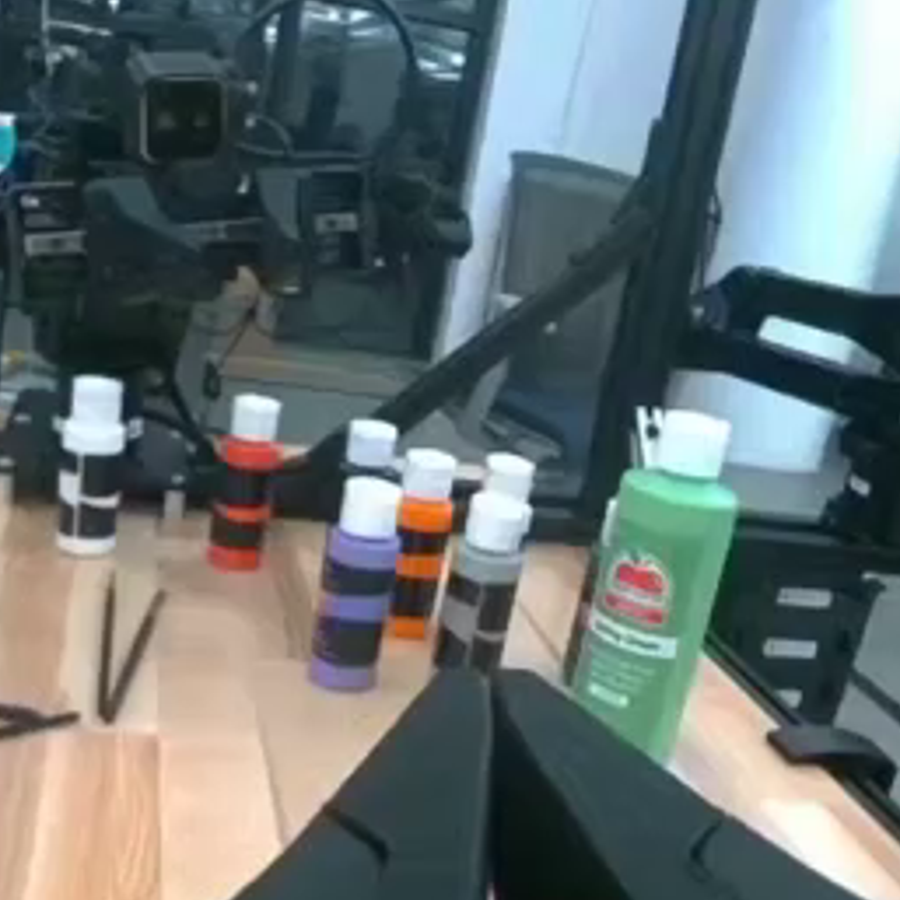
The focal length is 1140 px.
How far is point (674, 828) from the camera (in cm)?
7.2
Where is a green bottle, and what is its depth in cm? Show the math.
Position in the image: (663, 551)
Edges: (602, 566), (713, 596)
Size in the image = sqrt((713 - 602)^2 + (596 - 566)^2) = 115 px
Real size ≈ 4.8 cm
Depth = focal length * real size / size in the image = 1140 * 4.8 / 115 = 47.6 cm
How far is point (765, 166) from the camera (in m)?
4.412
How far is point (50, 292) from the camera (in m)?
0.569
